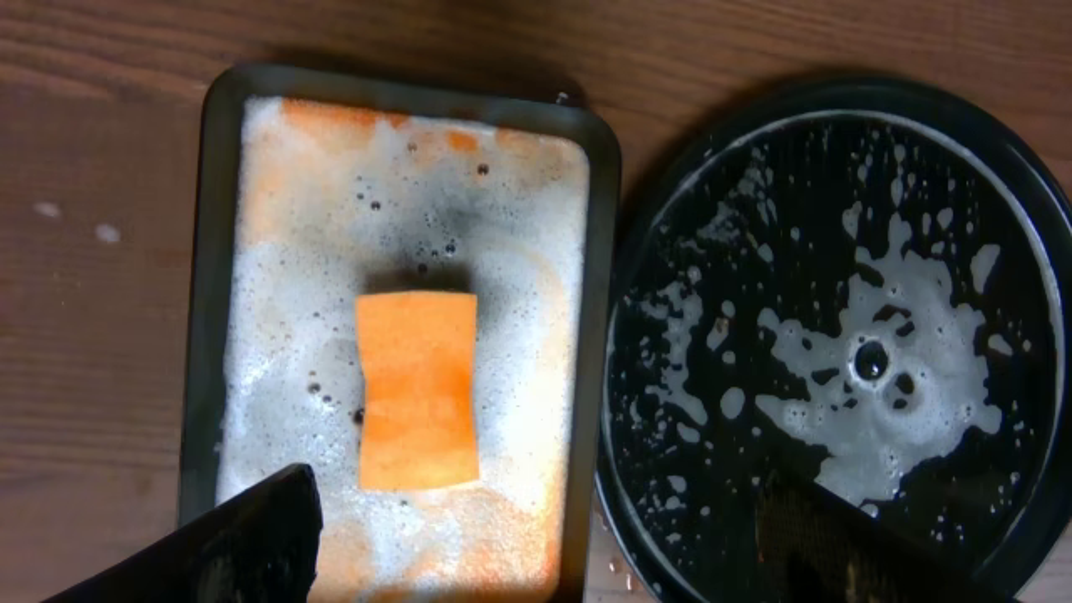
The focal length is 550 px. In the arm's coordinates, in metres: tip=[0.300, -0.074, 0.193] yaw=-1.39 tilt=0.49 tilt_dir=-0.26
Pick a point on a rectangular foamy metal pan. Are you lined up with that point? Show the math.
Rectangular foamy metal pan: pixel (218, 302)
Where the gripper would land: (457, 368)
Error right in the image ≈ -0.109 m
Error up in the image ≈ 0.030 m
Image right, in the arm's axes = (cos(yaw), sin(yaw)) = (cos(-1.39), sin(-1.39)) = (0.180, -0.984)
Image up, in the arm's axes = (-sin(yaw), cos(yaw)) = (0.984, 0.180)
Move = error right × image right + error up × image up = -0.109 × (0.180, -0.984) + 0.030 × (0.984, 0.180) = (0.010, 0.113) m
New position = tip + move = (0.300, -0.074) + (0.010, 0.113) = (0.310, 0.039) m
Length of the move = √(0.010² + 0.113²) = 0.113 m
Lined up (within 0.02 m)? 0.113 ≥ 0.02, so no
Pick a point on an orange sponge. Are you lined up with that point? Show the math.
Orange sponge: pixel (417, 389)
Where the gripper would land: (457, 368)
Error right in the image ≈ -0.018 m
Error up in the image ≈ -0.010 m
Image right, in the arm's axes = (cos(yaw), sin(yaw)) = (cos(-1.39), sin(-1.39)) = (0.180, -0.984)
Image up, in the arm's axes = (-sin(yaw), cos(yaw)) = (0.984, 0.180)
Move = error right × image right + error up × image up = -0.018 × (0.180, -0.984) + (-0.010) × (0.984, 0.180) = (-0.013, 0.016) m
New position = tip + move = (0.300, -0.074) + (-0.013, 0.016) = (0.287, -0.058) m
Length of the move = √((-0.013)² + 0.016²) = 0.021 m
Lined up (within 0.02 m)? 0.021 ≥ 0.02, so no
